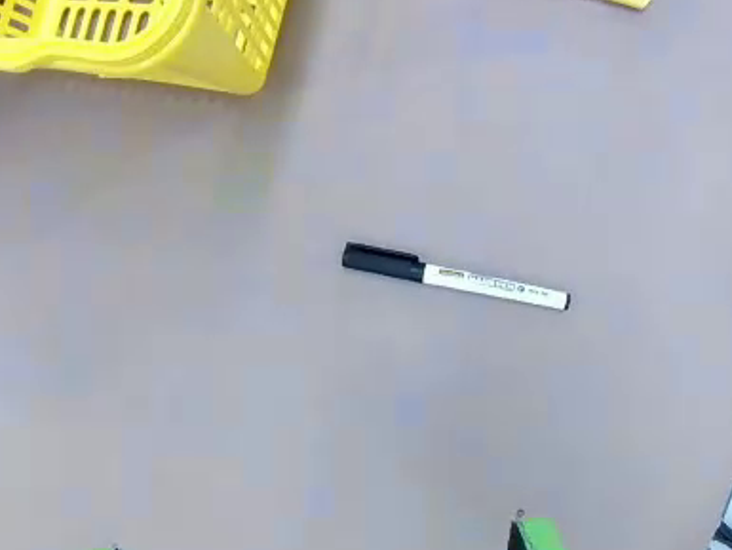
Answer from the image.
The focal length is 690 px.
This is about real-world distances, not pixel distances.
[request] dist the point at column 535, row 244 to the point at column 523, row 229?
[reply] 11 millimetres
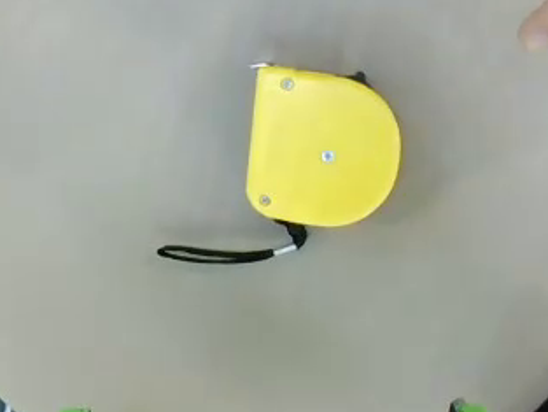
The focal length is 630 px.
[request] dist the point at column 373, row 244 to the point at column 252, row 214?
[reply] 53 millimetres
